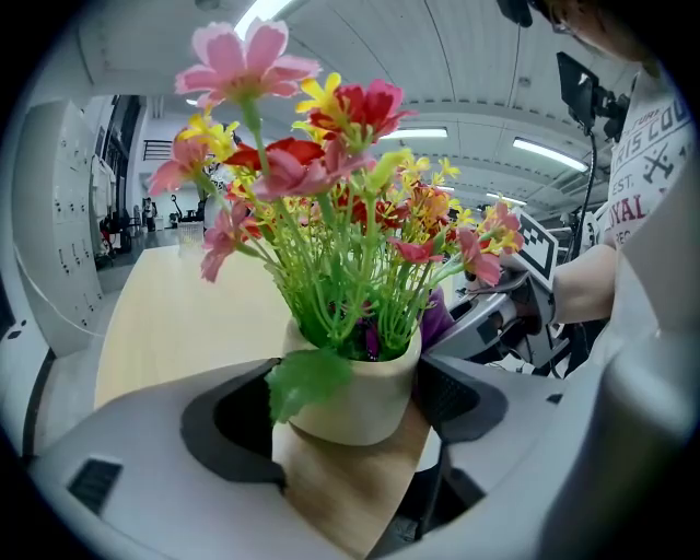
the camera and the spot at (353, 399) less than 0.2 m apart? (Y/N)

Y

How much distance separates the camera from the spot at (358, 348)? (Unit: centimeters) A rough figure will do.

approximately 10 cm

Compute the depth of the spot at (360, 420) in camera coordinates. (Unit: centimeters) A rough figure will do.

approximately 8 cm

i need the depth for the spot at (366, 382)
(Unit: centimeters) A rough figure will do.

approximately 8 cm

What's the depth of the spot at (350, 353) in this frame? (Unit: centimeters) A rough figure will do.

approximately 10 cm

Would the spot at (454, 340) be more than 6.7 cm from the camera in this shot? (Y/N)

Y

